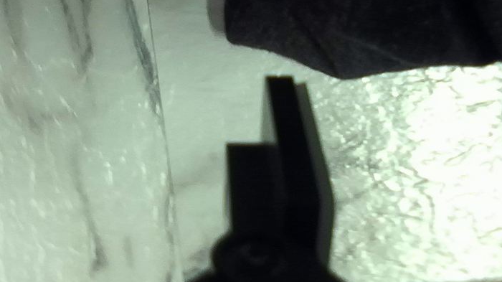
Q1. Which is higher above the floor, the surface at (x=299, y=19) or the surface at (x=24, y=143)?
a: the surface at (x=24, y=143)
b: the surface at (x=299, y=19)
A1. b

